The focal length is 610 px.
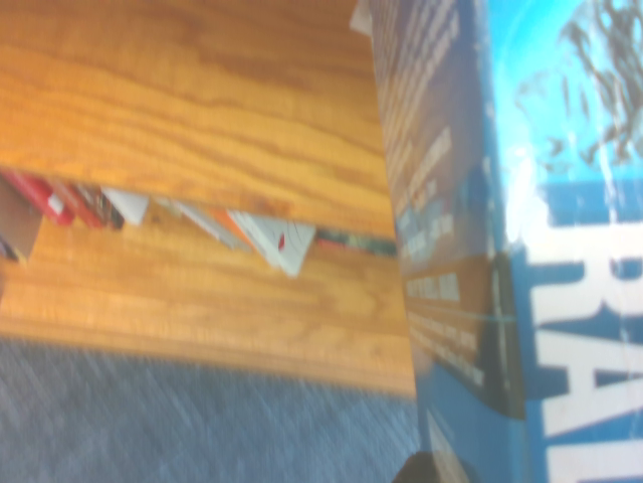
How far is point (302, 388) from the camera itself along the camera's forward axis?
1022 millimetres

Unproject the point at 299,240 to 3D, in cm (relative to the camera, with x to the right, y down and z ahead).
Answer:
(-3.7, 0.9, 96.1)

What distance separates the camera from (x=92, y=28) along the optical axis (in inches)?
25.36

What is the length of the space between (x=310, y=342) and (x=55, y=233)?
42.1 cm

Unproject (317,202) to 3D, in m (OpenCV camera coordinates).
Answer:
(-0.005, -0.034, 0.622)

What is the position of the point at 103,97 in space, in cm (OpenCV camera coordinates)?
(-22.1, -14.0, 62.0)

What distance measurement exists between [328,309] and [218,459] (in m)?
0.291

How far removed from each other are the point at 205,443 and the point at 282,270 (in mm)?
298

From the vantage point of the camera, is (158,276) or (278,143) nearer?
(278,143)

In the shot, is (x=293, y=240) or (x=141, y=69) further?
(x=293, y=240)

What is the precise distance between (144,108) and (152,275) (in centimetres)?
37.3

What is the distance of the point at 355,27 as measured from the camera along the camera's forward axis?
2.329 ft

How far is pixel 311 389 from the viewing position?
1.024 meters

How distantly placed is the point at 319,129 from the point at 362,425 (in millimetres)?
570

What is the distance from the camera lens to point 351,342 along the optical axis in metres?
0.953

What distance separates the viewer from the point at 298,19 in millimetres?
699

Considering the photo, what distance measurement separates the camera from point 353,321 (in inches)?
38.01

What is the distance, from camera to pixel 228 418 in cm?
98.6

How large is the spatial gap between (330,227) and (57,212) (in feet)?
1.580

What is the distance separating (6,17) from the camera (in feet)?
2.067

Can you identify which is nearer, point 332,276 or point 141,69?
point 141,69
